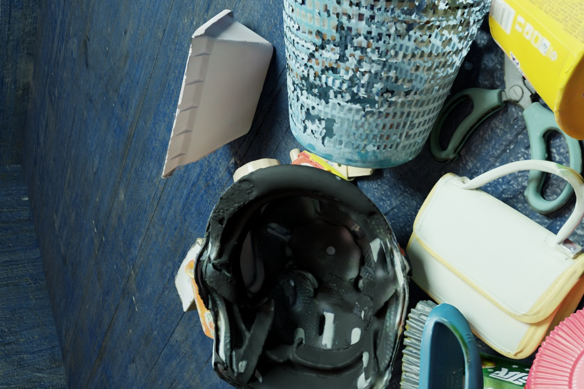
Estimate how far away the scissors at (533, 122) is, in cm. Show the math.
Edges: (457, 92), (557, 211)
Actual size across the line of sight ≈ 15.3 cm
Size in the image = √((557 − 457)² + (211 − 92)²) = 155 px
Focal length ≈ 510 px
Depth = focal length × actual size ÷ size in the image = 510 × 15.3 ÷ 155 = 50.3 cm
